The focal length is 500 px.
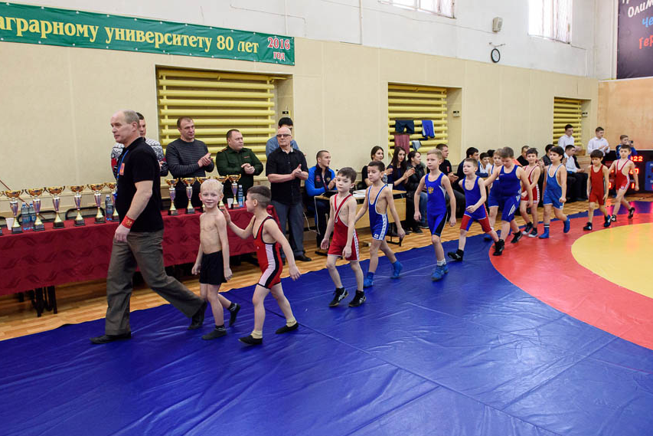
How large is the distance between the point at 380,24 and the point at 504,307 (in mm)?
6542

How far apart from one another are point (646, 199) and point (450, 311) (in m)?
10.7

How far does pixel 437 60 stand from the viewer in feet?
35.1

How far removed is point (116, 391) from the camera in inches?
135

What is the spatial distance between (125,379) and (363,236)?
5784 mm

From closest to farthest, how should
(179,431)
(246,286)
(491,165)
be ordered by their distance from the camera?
(179,431), (246,286), (491,165)

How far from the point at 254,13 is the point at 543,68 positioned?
9115mm

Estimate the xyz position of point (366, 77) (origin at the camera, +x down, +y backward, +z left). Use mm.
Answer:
(-2640, -9315, -743)

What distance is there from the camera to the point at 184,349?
414cm

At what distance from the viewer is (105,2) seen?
634 cm

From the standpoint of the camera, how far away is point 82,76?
6191mm

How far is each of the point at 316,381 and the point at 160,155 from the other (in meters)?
3.96

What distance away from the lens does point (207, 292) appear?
4370mm

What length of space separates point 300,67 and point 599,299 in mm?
5592

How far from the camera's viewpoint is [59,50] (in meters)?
6.01

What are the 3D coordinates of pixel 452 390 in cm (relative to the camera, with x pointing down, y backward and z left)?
(115, -339, -84)

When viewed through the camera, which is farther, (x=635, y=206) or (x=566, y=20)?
(x=566, y=20)

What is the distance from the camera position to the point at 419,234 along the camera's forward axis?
29.9 ft

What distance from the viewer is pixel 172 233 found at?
18.9ft

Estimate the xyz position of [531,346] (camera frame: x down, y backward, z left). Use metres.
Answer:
(1.04, -4.09, -1.65)

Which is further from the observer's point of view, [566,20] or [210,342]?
[566,20]

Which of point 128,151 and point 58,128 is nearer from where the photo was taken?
point 128,151

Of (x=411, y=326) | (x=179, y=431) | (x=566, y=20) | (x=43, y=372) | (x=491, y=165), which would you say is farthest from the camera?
(x=566, y=20)
